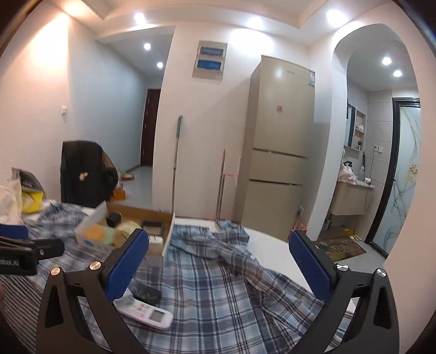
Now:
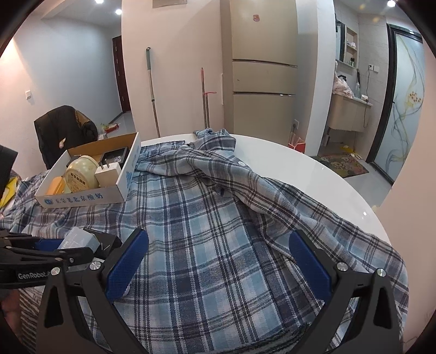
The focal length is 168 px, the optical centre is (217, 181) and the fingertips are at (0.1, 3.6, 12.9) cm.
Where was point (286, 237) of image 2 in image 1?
[276, 306]
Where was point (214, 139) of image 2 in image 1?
[234, 235]
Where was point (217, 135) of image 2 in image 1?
[236, 231]
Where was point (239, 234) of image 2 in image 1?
[246, 302]
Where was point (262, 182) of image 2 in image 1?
[265, 273]
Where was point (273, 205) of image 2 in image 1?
[270, 287]
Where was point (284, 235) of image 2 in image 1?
[274, 305]
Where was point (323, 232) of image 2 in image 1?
[300, 305]
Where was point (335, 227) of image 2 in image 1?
[310, 302]
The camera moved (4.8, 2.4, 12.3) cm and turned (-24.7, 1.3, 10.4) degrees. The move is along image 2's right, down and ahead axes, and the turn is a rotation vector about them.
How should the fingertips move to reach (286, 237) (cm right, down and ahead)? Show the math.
In image 1: (276, 306)
Lens distortion: too large to triangulate
Depth: about 16.8 cm
Right of the camera: about 7.7 cm
Down from the camera: about 6.2 cm
Offset = (right, down, depth) - fingertips = (7.7, 6.2, 16.8) - (0.1, 3.6, 12.9) = (7.6, 2.6, 3.9) cm
Would the fingertips close on that exact spot? no
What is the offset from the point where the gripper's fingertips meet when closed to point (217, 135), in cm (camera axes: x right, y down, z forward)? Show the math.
In image 1: (236, 231)
Lens distortion: too large to triangulate
Depth: about 32.7 cm
Right of the camera: about 0.0 cm
Down from the camera: about -9.3 cm
Offset = (right, down, depth) - fingertips = (0.0, -9.3, 32.7) - (0.1, 3.6, 12.9) = (-0.1, -12.9, 19.8) cm
Would the fingertips close on that exact spot? no
